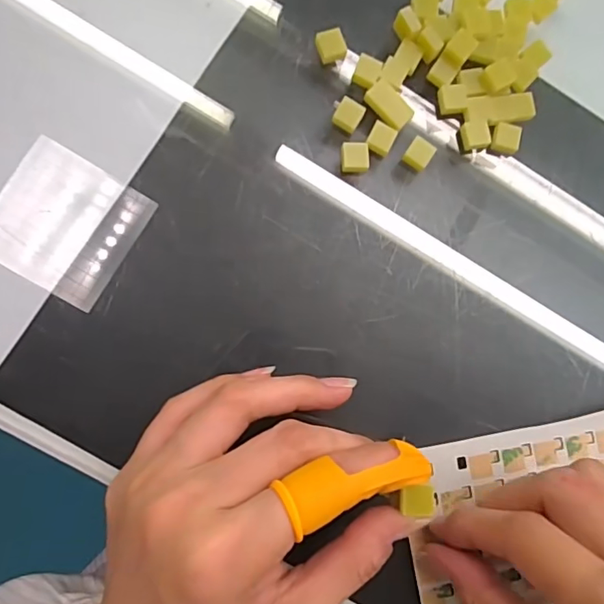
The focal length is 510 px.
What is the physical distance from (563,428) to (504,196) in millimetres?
833

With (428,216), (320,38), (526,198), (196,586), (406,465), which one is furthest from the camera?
(428,216)

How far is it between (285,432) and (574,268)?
0.91 m

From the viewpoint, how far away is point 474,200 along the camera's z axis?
993 millimetres

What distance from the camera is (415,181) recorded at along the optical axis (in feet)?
3.37

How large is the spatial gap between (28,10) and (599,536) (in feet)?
3.49

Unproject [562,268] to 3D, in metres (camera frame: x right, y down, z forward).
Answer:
(0.477, -0.059, 0.929)

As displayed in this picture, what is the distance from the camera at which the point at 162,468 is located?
0.17 m

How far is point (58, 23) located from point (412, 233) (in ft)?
2.24

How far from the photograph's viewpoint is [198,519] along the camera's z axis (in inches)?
5.76

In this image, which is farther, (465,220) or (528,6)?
(465,220)

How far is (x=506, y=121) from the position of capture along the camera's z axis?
22.3cm

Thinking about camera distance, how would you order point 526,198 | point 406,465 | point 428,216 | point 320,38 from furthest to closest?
point 428,216 > point 526,198 > point 320,38 > point 406,465

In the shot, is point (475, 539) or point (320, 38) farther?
point (320, 38)

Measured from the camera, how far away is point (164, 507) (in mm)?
151

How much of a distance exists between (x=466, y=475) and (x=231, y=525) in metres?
0.11

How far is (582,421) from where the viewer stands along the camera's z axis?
213 millimetres

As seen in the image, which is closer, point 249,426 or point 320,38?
point 249,426

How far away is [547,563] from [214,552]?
0.10m

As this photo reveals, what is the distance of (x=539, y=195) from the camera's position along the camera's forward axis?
918mm

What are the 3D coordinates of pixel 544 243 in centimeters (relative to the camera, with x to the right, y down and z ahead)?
(44.7, -10.6, 93.8)

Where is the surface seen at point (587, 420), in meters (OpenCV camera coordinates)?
(0.123, 0.051, 0.214)

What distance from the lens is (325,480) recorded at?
0.15 meters
